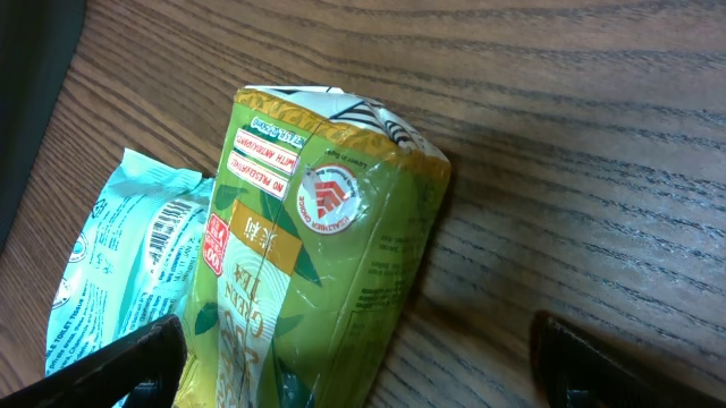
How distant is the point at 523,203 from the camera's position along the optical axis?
0.104m

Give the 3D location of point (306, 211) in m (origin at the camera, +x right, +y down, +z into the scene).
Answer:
(-0.012, 0.002, 0.085)

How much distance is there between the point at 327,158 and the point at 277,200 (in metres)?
0.017

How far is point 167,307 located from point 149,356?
2.00 inches

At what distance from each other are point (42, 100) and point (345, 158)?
0.220 meters

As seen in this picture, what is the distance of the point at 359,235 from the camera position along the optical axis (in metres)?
0.083

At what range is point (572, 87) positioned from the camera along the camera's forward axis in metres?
0.101

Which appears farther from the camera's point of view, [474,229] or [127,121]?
[127,121]

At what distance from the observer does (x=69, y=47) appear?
0.204m

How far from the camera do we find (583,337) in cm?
8.0

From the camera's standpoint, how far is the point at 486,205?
108 millimetres

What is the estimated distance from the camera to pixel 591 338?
8.0 centimetres

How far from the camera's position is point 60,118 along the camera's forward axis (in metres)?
0.208

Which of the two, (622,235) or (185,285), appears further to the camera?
(185,285)

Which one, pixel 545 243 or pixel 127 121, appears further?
pixel 127 121

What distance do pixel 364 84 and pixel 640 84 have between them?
79 millimetres

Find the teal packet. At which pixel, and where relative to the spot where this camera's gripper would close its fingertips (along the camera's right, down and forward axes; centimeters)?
(125,261), offset (-8.4, -1.4, 3.6)

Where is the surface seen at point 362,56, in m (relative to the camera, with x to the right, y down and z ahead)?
(0.001, -0.051, 0.129)
